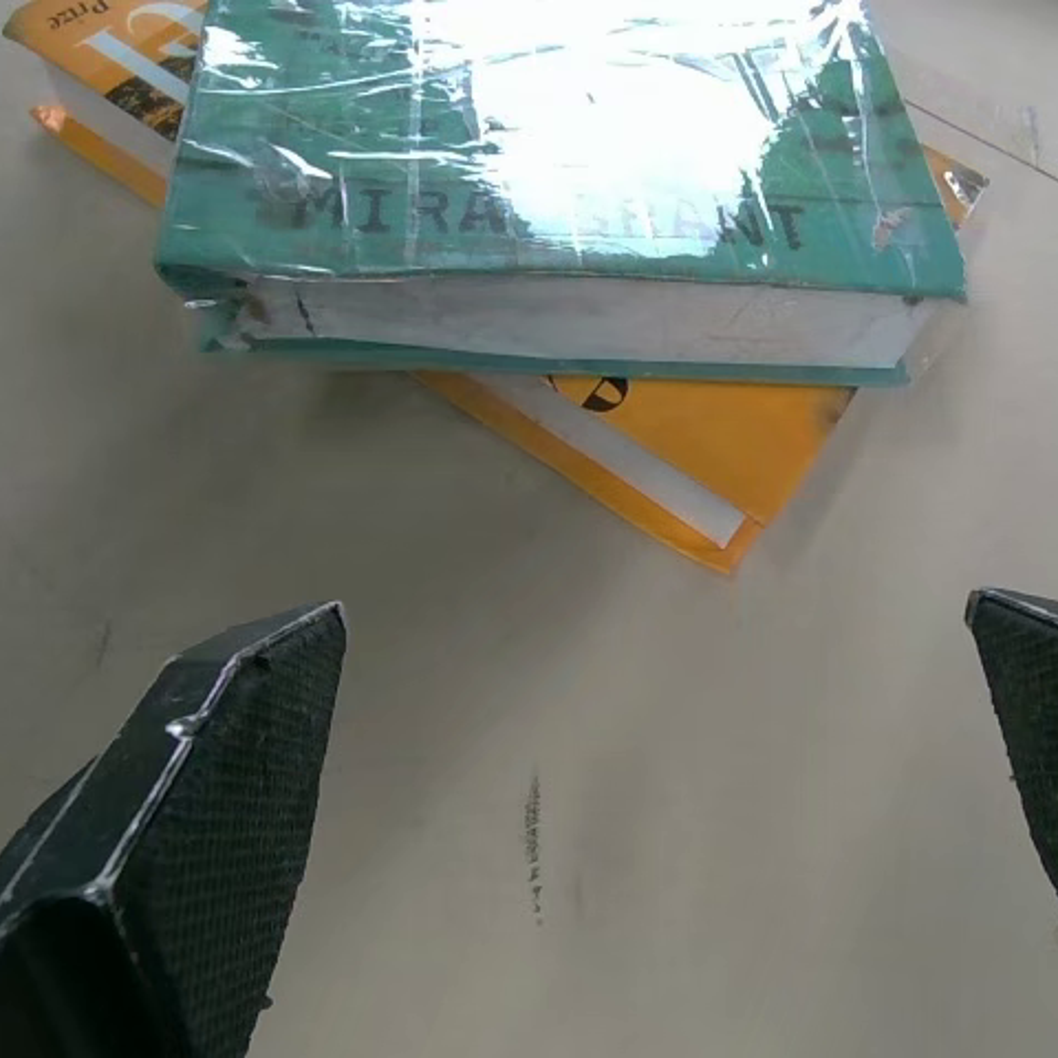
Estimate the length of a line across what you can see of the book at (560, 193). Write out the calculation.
Real size ≈ 17.3 cm
Edges: (168, 193), (940, 193)
Size in pixels = 940 − 168 = 772 px
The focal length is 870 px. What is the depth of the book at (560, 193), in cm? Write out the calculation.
Distance = focal length × real size ÷ size in pixels = 870 × 17.3 ÷ 772 = 19.5 cm
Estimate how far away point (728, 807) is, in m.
0.175
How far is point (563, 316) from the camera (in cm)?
18.8
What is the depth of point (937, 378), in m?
0.241
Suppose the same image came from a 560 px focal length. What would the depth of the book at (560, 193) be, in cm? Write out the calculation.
Distance = focal length × real size ÷ size in pixels = 560 × 17.3 ÷ 772 = 12.5 cm
